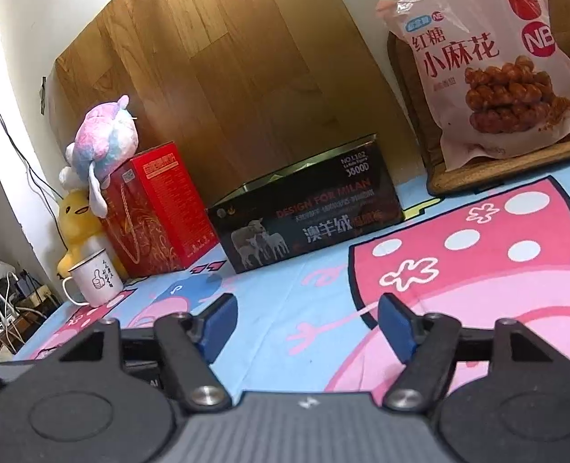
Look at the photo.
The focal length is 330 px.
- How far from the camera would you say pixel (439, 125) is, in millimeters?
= 363
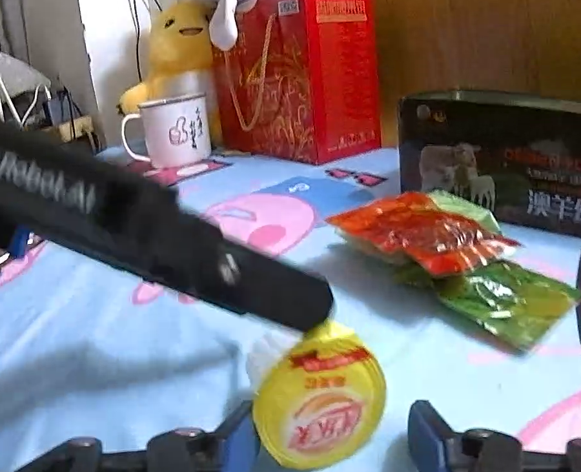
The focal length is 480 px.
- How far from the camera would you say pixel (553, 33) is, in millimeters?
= 386
